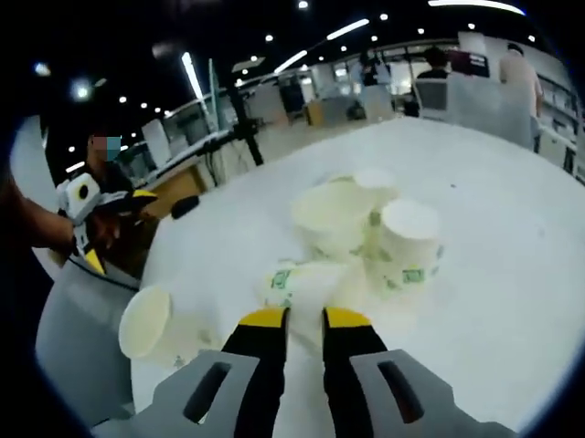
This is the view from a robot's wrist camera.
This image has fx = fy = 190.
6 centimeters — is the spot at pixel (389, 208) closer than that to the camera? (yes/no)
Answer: No
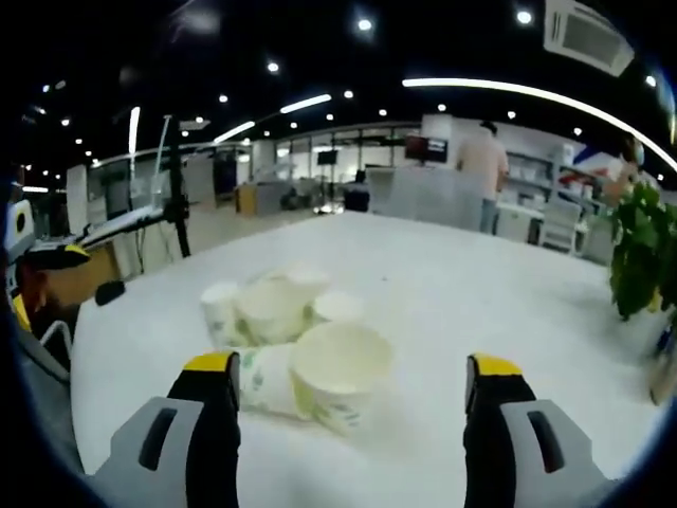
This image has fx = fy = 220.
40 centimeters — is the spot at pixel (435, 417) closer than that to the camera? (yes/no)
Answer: Yes
